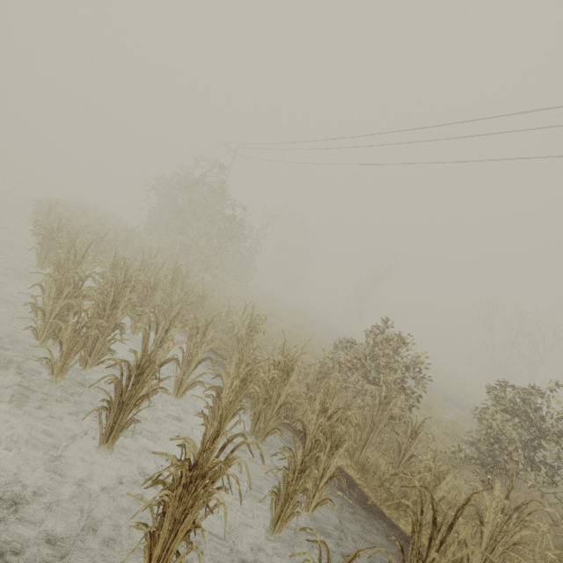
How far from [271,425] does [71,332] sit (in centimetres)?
357

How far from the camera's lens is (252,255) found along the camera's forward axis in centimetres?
2542

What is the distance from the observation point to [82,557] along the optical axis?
2.52m

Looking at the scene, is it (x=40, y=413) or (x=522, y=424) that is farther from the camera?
(x=522, y=424)

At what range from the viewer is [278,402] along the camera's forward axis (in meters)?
4.89

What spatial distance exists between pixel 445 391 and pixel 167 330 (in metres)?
19.5

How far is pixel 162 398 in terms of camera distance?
530 centimetres

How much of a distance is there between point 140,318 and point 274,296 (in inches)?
1102

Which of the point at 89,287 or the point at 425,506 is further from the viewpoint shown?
the point at 89,287

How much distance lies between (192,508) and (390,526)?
3672mm

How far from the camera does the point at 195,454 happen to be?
9.32ft

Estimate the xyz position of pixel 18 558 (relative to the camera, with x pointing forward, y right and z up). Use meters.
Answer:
(2.34, -2.18, -2.30)

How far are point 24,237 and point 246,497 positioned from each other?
49.4ft

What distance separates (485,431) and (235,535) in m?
7.57

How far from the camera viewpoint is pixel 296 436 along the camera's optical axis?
5801 mm

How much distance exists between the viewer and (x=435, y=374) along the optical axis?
2825 cm

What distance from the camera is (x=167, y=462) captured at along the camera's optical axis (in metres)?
3.93

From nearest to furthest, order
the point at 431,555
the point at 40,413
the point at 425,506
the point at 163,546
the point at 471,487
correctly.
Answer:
the point at 163,546, the point at 431,555, the point at 40,413, the point at 425,506, the point at 471,487

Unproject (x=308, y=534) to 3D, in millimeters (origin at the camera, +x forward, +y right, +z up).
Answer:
(3715, 354, -3338)

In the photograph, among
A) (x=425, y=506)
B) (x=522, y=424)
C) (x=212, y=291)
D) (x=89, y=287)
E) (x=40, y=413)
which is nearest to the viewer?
(x=40, y=413)

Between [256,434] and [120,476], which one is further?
[256,434]

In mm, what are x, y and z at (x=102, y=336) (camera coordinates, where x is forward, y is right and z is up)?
(4953, -3150, -967)
